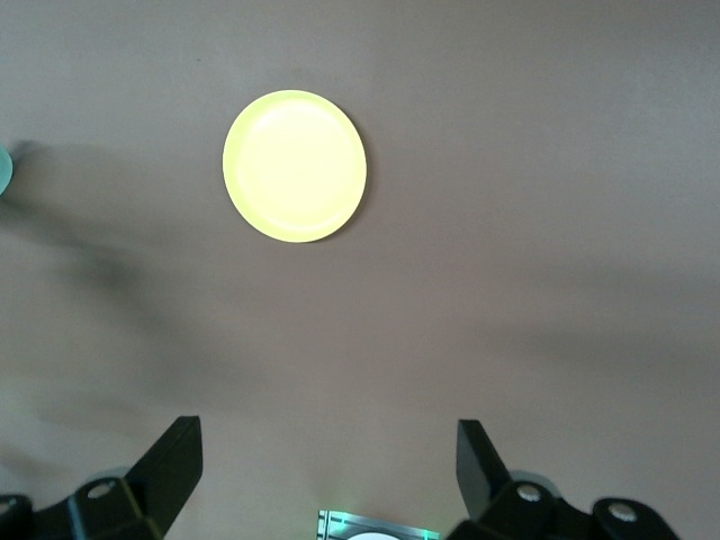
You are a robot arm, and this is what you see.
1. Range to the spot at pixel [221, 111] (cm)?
55.4 centimeters.
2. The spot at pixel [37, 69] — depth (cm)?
57.7 centimeters.
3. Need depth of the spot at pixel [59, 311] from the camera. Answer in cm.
67.2 centimeters.
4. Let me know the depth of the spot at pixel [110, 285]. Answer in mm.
646 millimeters.
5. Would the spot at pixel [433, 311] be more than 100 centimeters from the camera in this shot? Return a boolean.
False
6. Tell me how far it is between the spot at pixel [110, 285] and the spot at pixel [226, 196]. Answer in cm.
23.8 centimeters.
